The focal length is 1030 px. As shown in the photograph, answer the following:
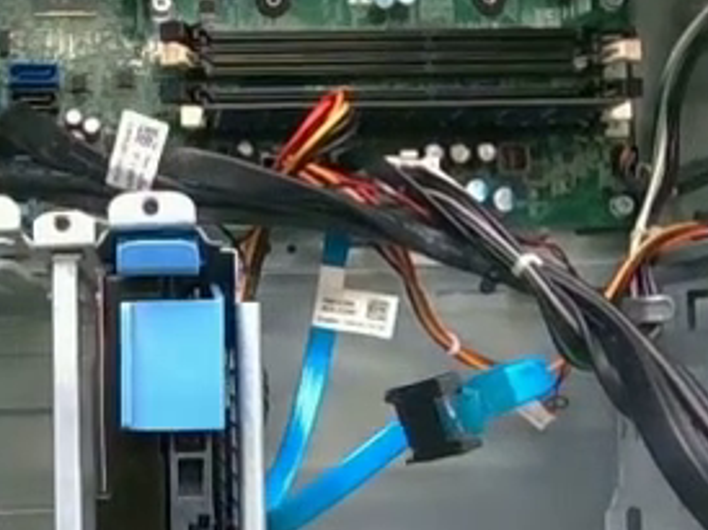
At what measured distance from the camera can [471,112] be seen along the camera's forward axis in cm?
34.3

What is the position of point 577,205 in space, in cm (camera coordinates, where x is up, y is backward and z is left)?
(2.0, -37.4, -7.5)

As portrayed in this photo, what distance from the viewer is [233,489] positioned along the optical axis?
21.5 centimetres

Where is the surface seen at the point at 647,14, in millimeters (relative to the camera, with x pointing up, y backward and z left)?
(89, -395, -103)

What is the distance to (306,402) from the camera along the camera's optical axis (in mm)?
306

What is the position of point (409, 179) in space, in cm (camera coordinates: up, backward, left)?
(2.4, -30.8, -1.5)

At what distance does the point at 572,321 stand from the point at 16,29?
203 millimetres

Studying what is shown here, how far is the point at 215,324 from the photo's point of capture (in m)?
0.21

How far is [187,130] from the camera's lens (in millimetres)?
344

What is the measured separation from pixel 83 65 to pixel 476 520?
210mm

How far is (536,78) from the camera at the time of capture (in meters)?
0.37

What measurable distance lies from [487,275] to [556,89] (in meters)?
0.09

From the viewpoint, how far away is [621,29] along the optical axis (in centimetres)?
37.6

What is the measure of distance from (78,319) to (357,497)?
18.5 cm

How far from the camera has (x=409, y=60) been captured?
0.36 metres

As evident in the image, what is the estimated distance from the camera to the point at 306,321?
0.36 metres

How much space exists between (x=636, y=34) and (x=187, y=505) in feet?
0.81
